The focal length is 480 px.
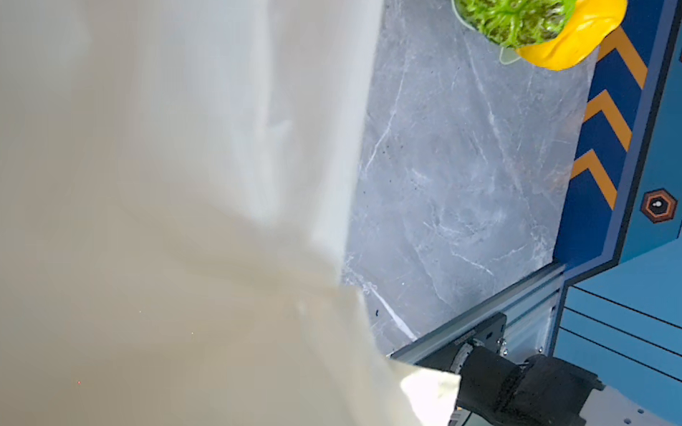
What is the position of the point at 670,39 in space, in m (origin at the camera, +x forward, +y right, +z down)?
(0.625, 0.454, -0.223)

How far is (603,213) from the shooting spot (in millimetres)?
710

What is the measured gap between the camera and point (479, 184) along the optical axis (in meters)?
0.466

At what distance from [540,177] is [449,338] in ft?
0.724

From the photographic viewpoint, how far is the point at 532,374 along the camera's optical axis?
0.484m

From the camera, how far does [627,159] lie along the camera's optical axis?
2.226 feet

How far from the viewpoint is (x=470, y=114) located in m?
0.418

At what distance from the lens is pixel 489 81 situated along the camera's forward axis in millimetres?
428

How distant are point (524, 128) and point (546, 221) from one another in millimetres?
178

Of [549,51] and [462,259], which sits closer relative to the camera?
[549,51]

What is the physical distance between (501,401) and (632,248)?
364mm

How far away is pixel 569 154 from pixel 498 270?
19.3 centimetres

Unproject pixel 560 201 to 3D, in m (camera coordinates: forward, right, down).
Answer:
(0.649, 0.309, -0.015)

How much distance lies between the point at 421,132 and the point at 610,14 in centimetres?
14.7

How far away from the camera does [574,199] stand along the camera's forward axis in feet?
2.422

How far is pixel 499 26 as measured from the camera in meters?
0.262

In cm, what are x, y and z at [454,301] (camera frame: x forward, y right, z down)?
(49.3, 12.0, 8.6)

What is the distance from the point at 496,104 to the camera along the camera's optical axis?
1.464ft

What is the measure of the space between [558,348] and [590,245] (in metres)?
0.175
